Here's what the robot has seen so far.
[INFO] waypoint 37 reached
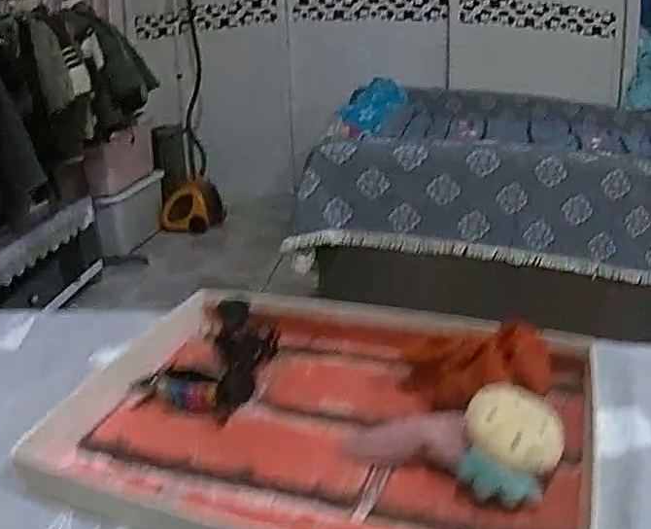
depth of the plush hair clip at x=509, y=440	1 foot
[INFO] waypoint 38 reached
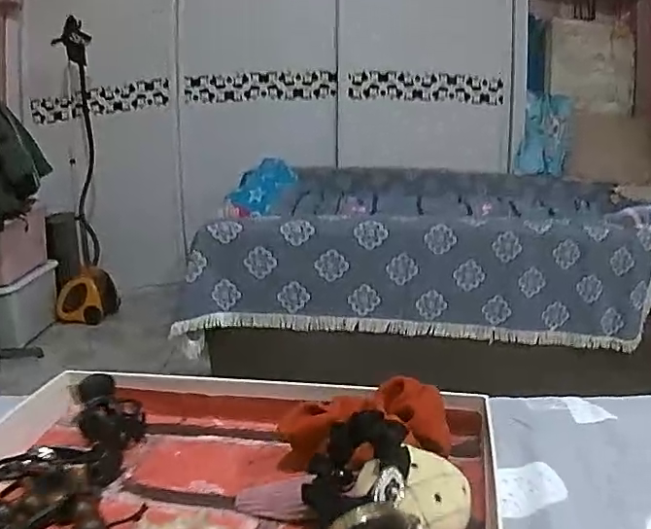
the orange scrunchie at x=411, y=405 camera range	1 foot
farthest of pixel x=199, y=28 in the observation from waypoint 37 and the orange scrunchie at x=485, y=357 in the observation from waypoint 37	pixel x=199, y=28 in the observation from waypoint 37
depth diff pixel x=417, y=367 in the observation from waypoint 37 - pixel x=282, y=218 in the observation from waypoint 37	-10 feet
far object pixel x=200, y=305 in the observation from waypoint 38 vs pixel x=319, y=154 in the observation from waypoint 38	pixel x=319, y=154 in the observation from waypoint 38
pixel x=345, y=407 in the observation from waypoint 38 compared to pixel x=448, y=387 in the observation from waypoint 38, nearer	pixel x=345, y=407 in the observation from waypoint 38
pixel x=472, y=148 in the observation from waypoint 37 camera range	5 feet
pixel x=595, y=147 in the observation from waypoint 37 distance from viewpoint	8 feet
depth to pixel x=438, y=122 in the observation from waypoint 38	11 feet
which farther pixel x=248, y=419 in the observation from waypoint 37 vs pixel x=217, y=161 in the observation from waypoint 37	pixel x=217, y=161 in the observation from waypoint 37
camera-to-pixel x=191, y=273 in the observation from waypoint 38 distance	5 feet
